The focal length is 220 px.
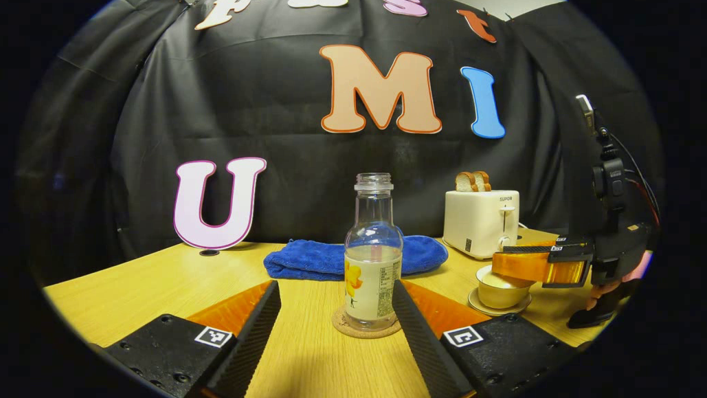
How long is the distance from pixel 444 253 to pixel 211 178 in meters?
0.650

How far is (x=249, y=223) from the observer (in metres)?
0.526

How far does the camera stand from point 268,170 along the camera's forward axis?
0.578 meters

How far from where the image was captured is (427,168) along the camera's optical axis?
0.623m

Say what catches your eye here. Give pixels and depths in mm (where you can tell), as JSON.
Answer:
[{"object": "cream teacup", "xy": [503, 293], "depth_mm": 184}, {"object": "round cork coaster", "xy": [345, 326], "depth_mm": 219}, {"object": "clear water bottle", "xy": [372, 267]}]

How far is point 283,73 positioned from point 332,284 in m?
0.628

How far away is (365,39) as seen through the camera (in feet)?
1.712

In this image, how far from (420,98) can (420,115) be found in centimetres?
6.2

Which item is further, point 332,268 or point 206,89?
point 206,89

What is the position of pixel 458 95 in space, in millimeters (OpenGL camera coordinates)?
(353, 376, -591)

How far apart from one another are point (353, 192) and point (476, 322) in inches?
21.33

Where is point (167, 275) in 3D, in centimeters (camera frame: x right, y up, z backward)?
(-34.8, -17.4, -28.5)

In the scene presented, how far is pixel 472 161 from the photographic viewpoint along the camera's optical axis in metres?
0.641

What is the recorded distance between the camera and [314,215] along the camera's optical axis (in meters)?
0.613

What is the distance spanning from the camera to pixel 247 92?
0.526m

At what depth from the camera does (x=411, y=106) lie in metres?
0.567

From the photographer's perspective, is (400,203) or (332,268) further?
(400,203)

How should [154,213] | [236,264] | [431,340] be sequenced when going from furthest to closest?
[154,213], [236,264], [431,340]
